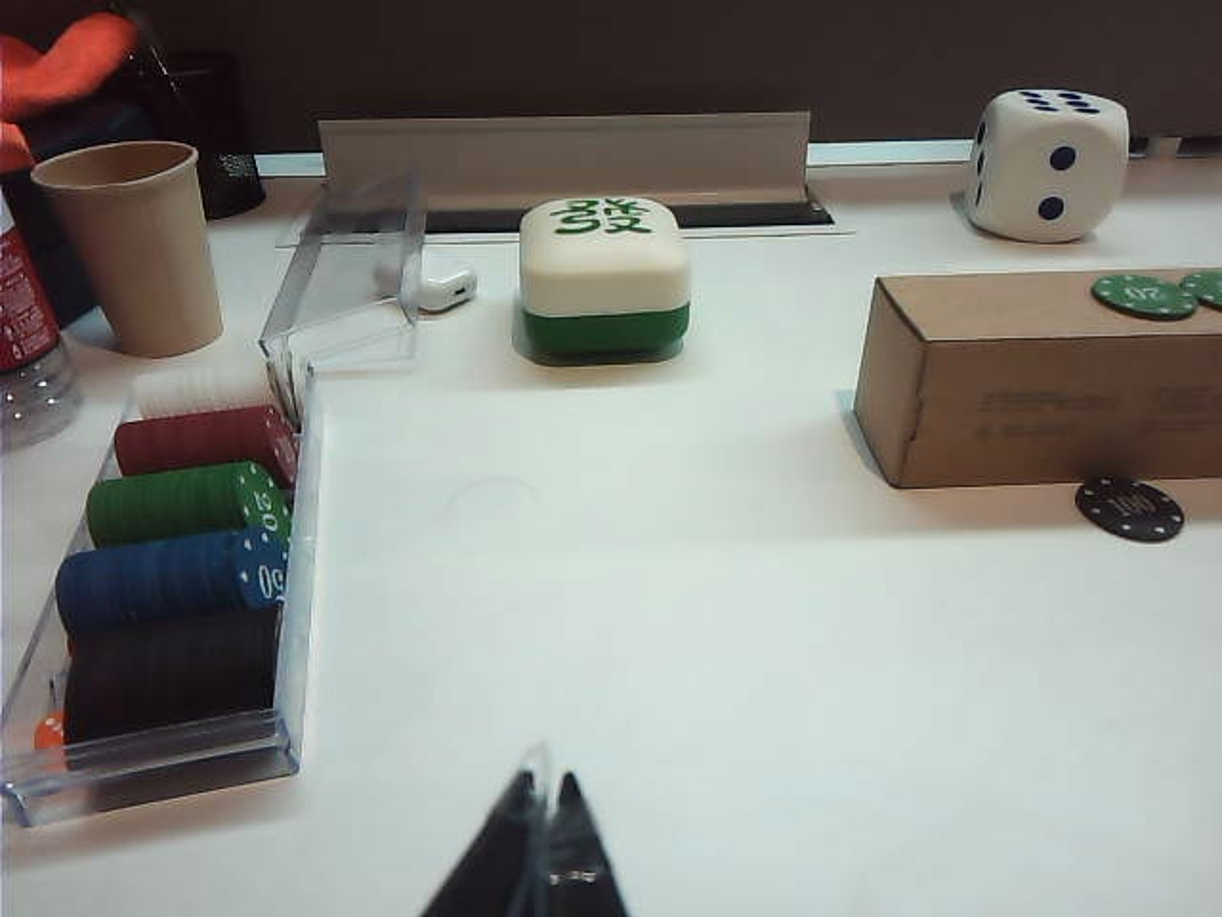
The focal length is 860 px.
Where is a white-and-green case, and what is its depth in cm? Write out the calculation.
Location: (604, 279)
Edges: (520, 281), (690, 281)
Size in the image = 690 - 520 = 170 px
Real size ≈ 8.3 cm
Depth = focal length × real size / size in the image = 860 × 8.3 / 170 = 42.0 cm
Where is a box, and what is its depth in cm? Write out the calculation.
Location: (1041, 381)
Edges: (1036, 273), (1041, 485)
Size in the image = √((1041 - 1036)² + (485 - 273)²) = 212 px
Real size ≈ 9.0 cm
Depth = focal length × real size / size in the image = 860 × 9.0 / 212 = 36.5 cm
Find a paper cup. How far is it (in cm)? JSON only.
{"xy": [128, 247], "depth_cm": 41.7}
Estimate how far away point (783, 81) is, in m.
0.673
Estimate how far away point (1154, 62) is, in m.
0.679
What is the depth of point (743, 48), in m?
0.657
